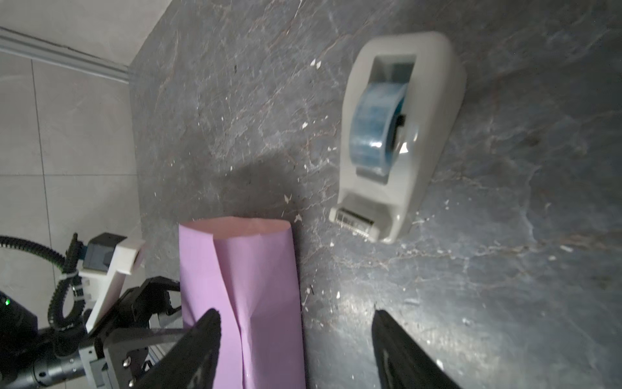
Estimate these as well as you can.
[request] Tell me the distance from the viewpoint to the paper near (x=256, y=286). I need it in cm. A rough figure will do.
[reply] That's 18 cm.
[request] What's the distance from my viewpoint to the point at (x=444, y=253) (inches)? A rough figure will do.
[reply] Roughly 6 in from the viewpoint.
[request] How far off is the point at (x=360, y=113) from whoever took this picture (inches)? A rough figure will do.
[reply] The camera is 5 in from the point at (x=360, y=113).
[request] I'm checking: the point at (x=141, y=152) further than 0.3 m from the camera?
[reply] Yes
